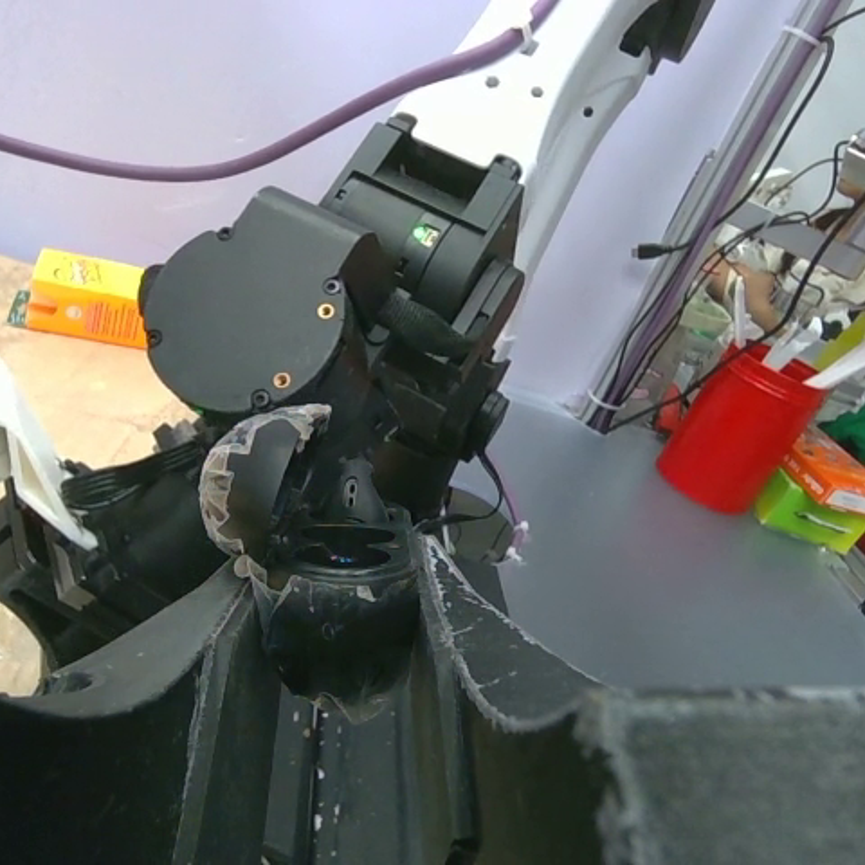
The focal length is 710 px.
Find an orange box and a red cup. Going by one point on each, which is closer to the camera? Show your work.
Orange box: at (80, 296), depth ≈ 58.0 cm
Red cup: at (754, 409), depth ≈ 67.5 cm
Compare the depths: 58.0 < 67.5
Answer: orange box
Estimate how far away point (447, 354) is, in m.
0.249
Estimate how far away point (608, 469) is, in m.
0.722
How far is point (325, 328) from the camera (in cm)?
18.3
